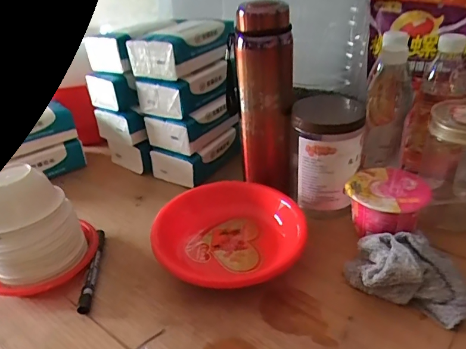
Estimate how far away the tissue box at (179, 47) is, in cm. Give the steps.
Edge pixels: (130, 62), (232, 27)
Actual size parallel to the image plane ≈ 16.9 cm
Size in pixels = √((232 - 130)² + (62 - 27)²) = 108 px
Focal length ≈ 420 px
Distance from the camera = focal length × actual size / size in pixels = 420 × 16.9 / 108 = 65.7 cm
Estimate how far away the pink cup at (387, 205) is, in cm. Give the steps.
Edge pixels: (345, 192), (432, 192)
Actual size parallel to the image plane ≈ 11.5 cm
Size in pixels = 432 - 345 = 87 px
Distance from the camera = focal length × actual size / size in pixels = 420 × 11.5 / 87 = 55.5 cm
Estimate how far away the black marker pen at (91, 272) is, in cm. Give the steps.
Edge pixels: (102, 230), (82, 314)
Actual size parallel to the image plane ≈ 11.0 cm
Size in pixels = √((102 - 82)² + (314 - 230)²) = 86 px
Distance from the camera = focal length × actual size / size in pixels = 420 × 11.0 / 86 = 53.7 cm
